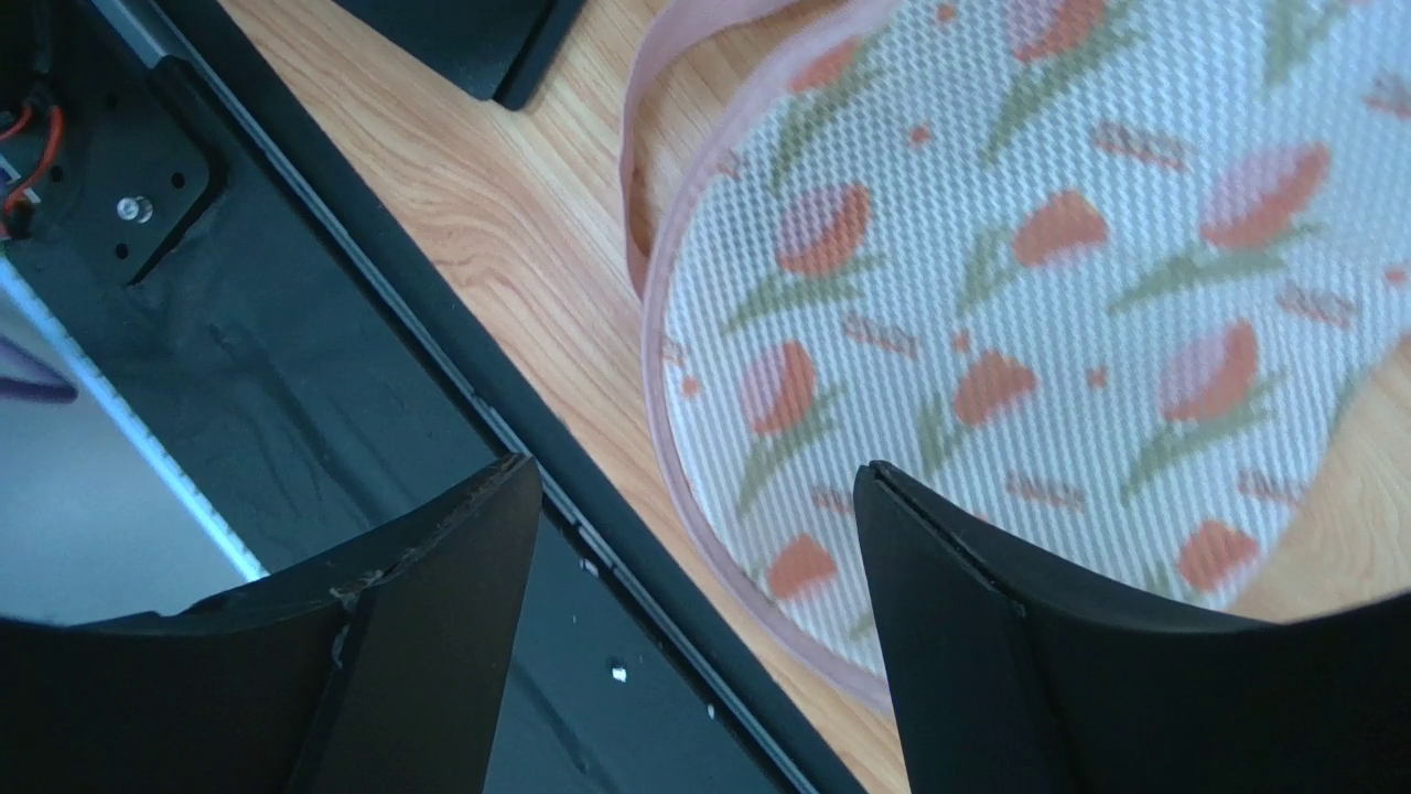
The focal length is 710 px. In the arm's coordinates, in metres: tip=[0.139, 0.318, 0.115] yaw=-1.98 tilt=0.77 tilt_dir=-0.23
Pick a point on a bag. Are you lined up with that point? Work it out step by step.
Bag: at (1021, 277)
Going straight down, the gripper lands at: (734, 426)
Gap right in the image ~ 0.076 m
Gap up in the image ~ 0.043 m
Image right, in the arm's axes = (cos(yaw), sin(yaw)) = (cos(-1.98), sin(-1.98)) = (-0.398, -0.917)
Image up, in the arm's axes = (-sin(yaw), cos(yaw)) = (0.917, -0.398)
Move = gap right * image right + gap up * image up = 0.076 * (-0.398, -0.917) + 0.043 * (0.917, -0.398) = (0.009, -0.087) m
New position = tip + move = (0.139, 0.318) + (0.009, -0.087) = (0.148, 0.231) m
Length of the move = sqrt(0.009**2 + (-0.087)**2) = 0.087 m
Lined up (within 0.02 m)? 0.087 >= 0.02, so no
